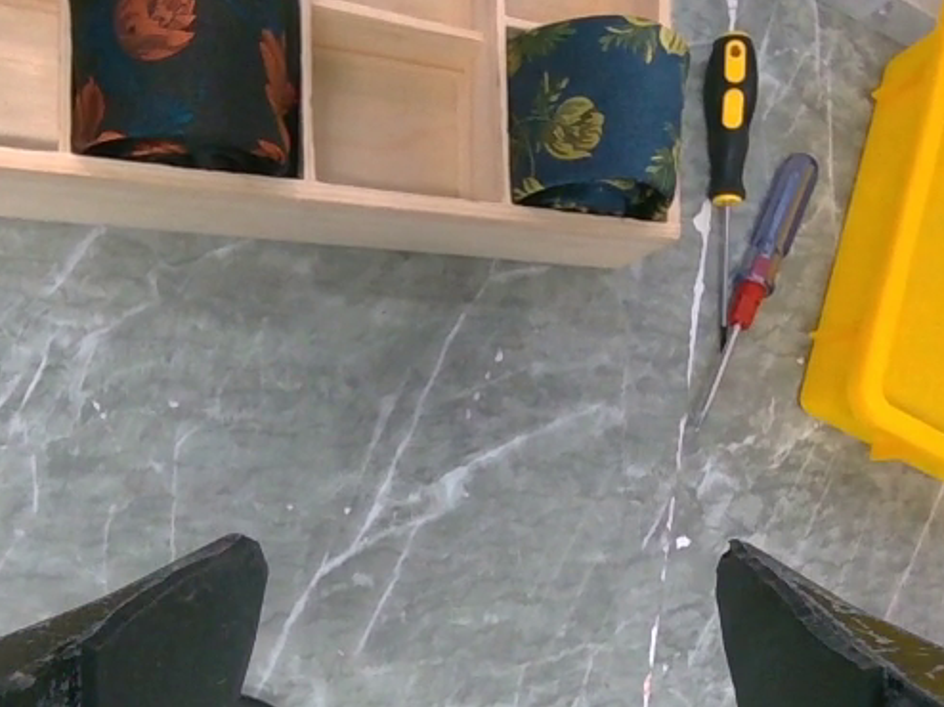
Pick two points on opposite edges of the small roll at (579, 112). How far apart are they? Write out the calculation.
True span ≈ 6.6 cm
Endpoints: (508, 105), (682, 122)
Apparent span = √((682 − 508)² + (122 − 105)²) = 175 px
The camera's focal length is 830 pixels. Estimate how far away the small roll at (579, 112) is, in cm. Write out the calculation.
Distance from the camera = focal length × true span ÷ apparent span = 830 × 6.6 ÷ 175 = 31.3 cm
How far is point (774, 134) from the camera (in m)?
0.440
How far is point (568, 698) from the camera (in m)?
0.375
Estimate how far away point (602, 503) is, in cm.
38.8
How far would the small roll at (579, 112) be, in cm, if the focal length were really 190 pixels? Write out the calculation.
Distance from the camera = focal length × true span ÷ apparent span = 190 × 6.6 ÷ 175 = 7.2 cm
